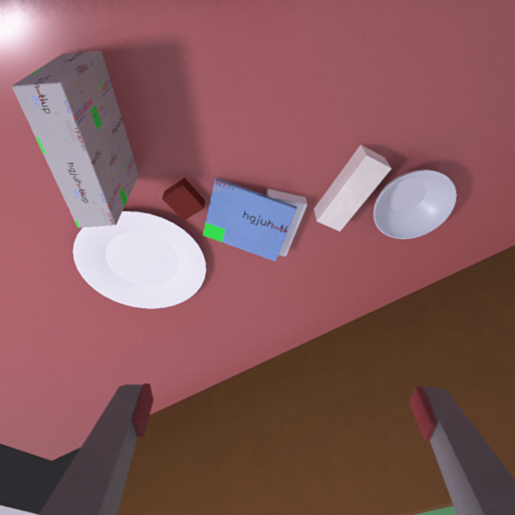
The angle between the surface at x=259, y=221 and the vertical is 75 deg.
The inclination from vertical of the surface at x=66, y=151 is 90 deg.
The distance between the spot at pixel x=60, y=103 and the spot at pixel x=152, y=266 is 11 inches.
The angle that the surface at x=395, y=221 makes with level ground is 42 deg.
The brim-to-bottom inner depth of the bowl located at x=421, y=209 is 1 inch.
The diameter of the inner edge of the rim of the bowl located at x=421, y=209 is 4 inches.
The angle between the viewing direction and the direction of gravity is 41 deg.
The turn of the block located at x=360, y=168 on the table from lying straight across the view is 62 deg.
